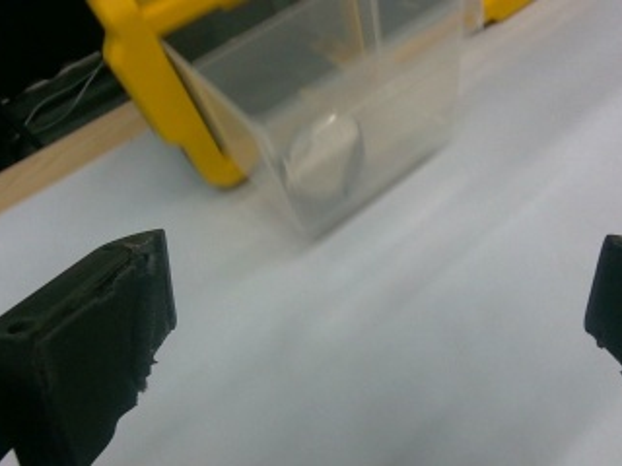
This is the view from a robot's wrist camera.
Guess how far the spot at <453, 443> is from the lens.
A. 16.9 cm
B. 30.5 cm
A

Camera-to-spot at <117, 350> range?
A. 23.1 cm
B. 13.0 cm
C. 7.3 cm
C

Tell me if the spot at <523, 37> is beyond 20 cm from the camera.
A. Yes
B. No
A

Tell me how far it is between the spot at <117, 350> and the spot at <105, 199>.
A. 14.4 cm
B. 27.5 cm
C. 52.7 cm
B

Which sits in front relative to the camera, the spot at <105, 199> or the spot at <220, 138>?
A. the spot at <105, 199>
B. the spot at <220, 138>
B

